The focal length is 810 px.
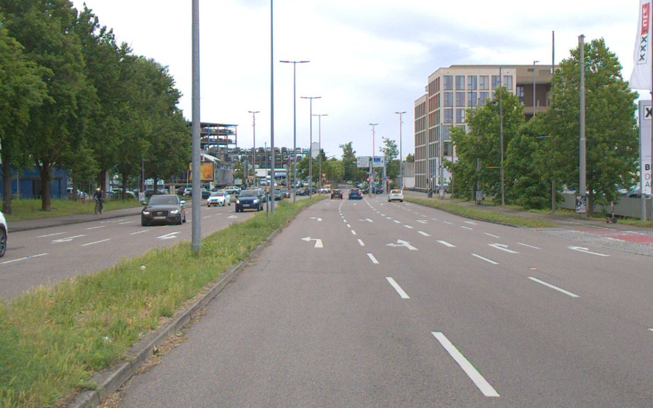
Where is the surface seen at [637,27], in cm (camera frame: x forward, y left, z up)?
(3725, -1442, 778)

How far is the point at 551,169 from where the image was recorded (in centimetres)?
5002

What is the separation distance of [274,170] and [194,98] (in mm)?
26956

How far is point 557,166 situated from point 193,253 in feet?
119

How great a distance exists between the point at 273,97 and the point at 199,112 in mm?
27130

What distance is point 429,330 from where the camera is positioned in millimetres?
9560

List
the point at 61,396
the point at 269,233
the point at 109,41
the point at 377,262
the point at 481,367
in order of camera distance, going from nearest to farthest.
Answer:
the point at 61,396 → the point at 481,367 → the point at 377,262 → the point at 269,233 → the point at 109,41

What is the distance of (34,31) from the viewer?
1906 inches

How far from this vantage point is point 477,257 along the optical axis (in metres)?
20.4

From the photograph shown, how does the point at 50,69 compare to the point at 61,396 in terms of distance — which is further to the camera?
the point at 50,69

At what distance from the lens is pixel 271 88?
43.4m

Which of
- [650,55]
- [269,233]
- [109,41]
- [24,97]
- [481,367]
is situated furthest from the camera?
[109,41]

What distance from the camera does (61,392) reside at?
5.38 m

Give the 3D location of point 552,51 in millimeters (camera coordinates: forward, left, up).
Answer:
(52422, -14697, 9467)

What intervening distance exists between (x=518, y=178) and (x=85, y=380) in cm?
5693

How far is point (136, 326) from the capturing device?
27.0 ft

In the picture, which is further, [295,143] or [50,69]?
[295,143]

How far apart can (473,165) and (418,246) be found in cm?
5179

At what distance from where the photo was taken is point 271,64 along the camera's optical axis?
43.2 meters

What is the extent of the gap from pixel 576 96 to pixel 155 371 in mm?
43638

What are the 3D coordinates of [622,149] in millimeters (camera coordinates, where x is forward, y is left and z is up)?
(46721, -17138, 3017)

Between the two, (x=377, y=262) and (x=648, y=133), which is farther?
(x=648, y=133)

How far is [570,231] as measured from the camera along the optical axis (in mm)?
35405
